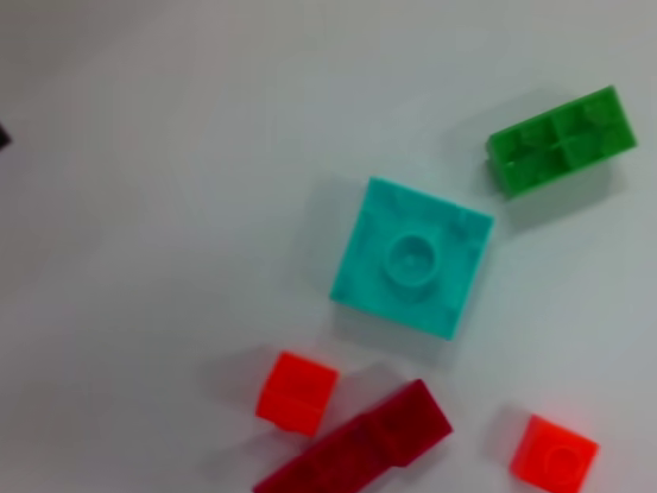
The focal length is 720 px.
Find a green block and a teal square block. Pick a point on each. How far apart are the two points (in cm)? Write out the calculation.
Green block: at (582, 133), depth ≈ 17.6 cm
Teal square block: at (416, 248), depth ≈ 17.8 cm
Gap in the image plane ≈ 4.9 cm
Depth gap = 17.8 − 17.6 = 0.2 cm
Straight-line distance = √(gap in the image plane² + depth gap²) = √(4.9² + 0.2²) = 4.9 cm
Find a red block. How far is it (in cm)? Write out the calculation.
Location: (553, 460)
Edges: (520, 444), (586, 473)
Size in pixels = √((586 − 520)² + (473 − 444)²) = 72 px
True size ≈ 1.7 cm
Depth = focal length × true size / size in pixels = 720 × 1.7 / 72 = 17.0 cm
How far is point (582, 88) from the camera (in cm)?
18.5
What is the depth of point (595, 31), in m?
0.185
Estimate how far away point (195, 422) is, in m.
0.184
